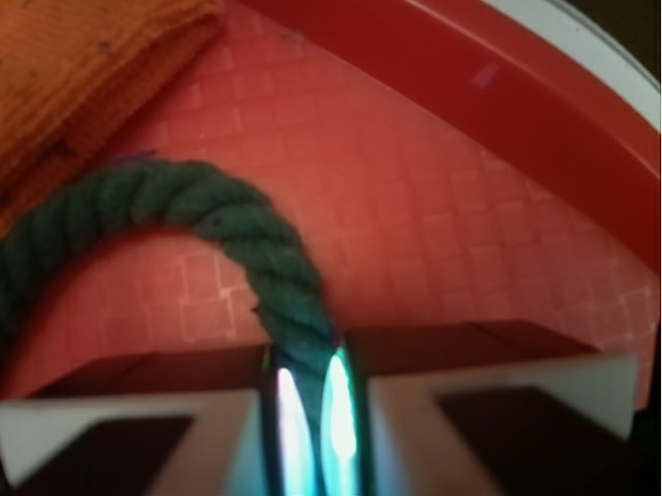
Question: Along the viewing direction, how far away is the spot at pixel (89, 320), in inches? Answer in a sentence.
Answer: I'd say 2.9 in.

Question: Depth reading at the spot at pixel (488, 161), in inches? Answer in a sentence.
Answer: It's about 3.0 in away.

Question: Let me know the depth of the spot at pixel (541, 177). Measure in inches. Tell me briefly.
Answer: Somewhere near 3.0 in.

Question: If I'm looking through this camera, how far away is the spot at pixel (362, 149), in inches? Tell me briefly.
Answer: Close to 3.1 in.

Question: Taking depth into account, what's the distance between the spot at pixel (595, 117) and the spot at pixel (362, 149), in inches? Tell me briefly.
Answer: Around 2.0 in.

